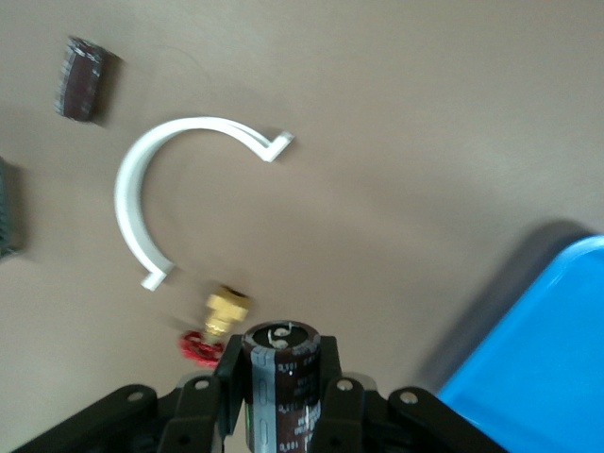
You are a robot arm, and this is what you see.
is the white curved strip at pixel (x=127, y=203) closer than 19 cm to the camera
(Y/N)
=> N
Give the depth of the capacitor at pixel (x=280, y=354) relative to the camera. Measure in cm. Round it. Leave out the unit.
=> 13
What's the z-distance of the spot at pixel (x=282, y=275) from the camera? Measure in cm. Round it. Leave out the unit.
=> 36
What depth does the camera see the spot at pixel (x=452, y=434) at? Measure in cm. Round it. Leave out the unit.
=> 9
